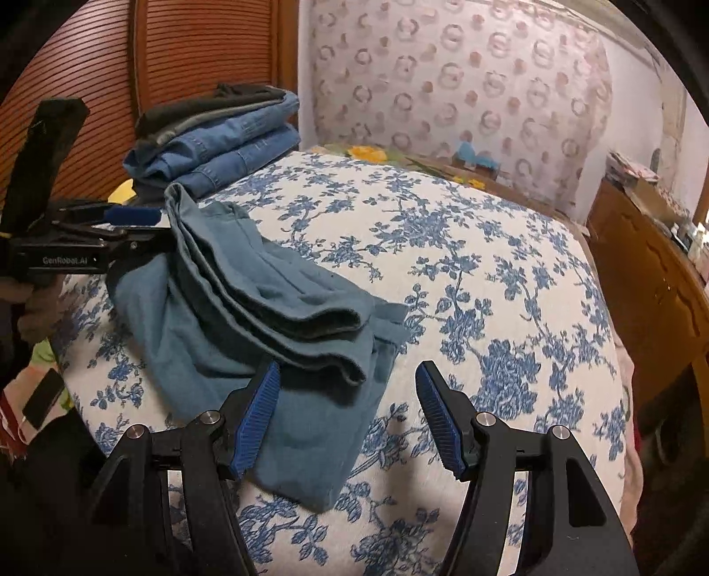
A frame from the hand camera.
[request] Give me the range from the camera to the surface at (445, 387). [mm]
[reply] Maybe 93 millimeters.
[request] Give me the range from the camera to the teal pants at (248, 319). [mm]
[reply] Maybe 137 millimeters.
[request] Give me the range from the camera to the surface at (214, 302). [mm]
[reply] Maybe 139 millimeters.
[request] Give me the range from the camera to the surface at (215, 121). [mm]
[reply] Maybe 301 millimeters.
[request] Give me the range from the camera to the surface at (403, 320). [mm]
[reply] Maybe 173 millimeters.
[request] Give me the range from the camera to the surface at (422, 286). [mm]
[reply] Maybe 206 millimeters.
